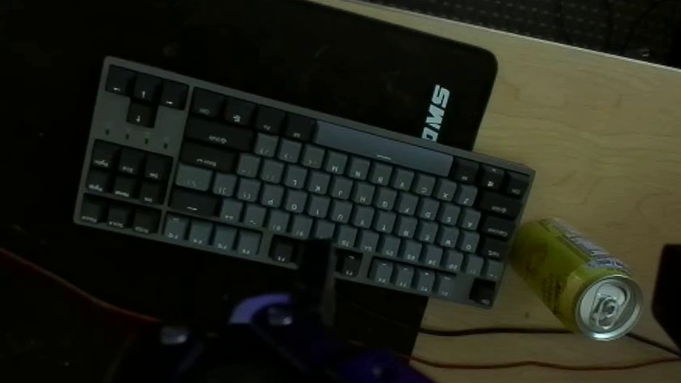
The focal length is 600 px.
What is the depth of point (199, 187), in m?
0.47
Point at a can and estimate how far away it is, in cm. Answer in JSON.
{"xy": [570, 267], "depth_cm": 46.4}
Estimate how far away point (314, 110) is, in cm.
50.0
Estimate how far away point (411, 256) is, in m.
0.51
